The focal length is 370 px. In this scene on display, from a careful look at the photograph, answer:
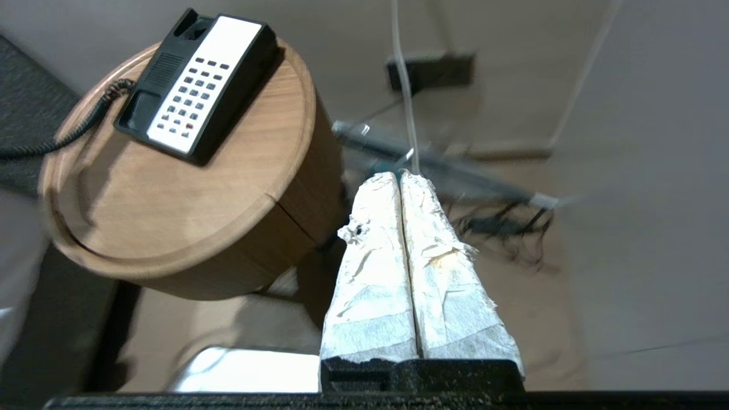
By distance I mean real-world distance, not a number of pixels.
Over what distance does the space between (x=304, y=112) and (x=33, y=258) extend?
73.3 centimetres

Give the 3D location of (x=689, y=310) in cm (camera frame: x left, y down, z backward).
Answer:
(-36.9, 11.7, -40.9)

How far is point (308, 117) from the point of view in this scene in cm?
41.9

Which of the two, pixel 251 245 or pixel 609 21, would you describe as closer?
pixel 251 245

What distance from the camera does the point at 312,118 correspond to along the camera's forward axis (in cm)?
41.8

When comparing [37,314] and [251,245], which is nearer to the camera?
[251,245]

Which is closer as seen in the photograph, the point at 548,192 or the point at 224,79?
the point at 224,79

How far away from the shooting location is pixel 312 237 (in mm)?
501

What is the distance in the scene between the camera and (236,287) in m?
0.477

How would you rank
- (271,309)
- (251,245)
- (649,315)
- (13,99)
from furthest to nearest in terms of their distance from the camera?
(271,309), (13,99), (649,315), (251,245)

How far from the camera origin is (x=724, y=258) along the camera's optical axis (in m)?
0.354

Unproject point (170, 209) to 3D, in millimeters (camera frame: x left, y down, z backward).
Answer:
(230, 2, -426)

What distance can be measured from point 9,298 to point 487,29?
102.8 centimetres

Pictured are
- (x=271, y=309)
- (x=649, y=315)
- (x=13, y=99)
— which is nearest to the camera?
(x=649, y=315)

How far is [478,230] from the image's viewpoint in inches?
35.47

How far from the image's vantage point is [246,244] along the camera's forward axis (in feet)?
1.319

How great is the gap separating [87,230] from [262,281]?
0.227m

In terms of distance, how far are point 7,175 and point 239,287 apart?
0.606 metres

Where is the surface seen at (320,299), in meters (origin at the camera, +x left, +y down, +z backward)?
(0.119, 0.239, -0.948)

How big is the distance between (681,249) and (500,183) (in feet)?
1.583

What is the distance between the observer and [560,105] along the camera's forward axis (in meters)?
0.766

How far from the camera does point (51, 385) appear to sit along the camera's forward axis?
789 millimetres

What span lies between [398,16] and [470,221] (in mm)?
512
